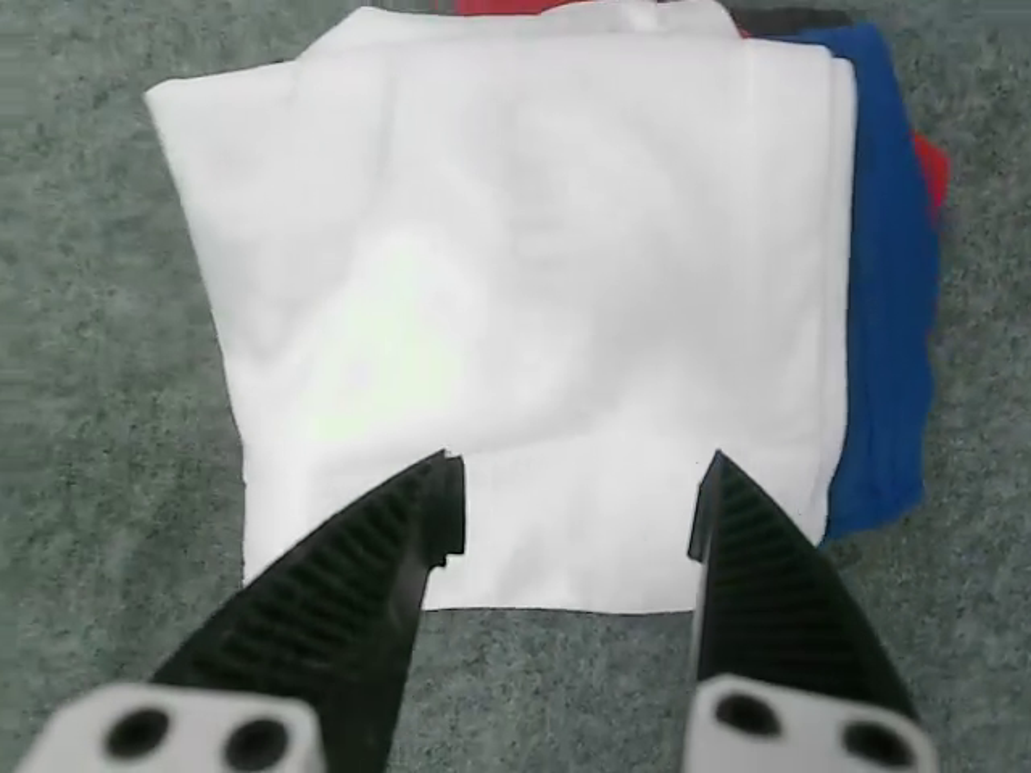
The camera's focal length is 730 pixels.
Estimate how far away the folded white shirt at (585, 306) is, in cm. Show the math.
Physical size ≈ 16.9 cm
Edges: (211, 306), (846, 306)
Size in pixels = 846 - 211 = 635 px
Distance = focal length × physical size / size in pixels = 730 × 16.9 / 635 = 19.4 cm
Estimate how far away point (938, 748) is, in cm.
27.9
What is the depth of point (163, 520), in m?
0.256
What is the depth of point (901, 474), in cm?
19.4
